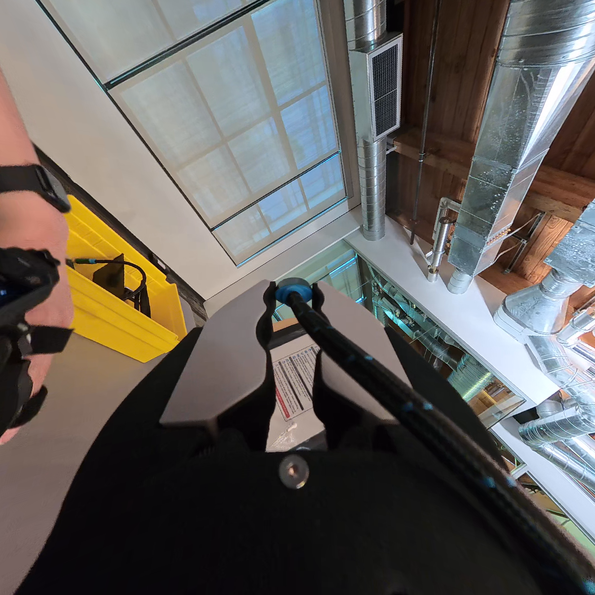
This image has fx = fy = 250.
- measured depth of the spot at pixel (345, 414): 0.068 metres
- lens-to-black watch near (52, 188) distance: 0.207 metres
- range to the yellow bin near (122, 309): 0.416 metres
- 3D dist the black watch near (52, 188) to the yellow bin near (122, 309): 0.252 metres
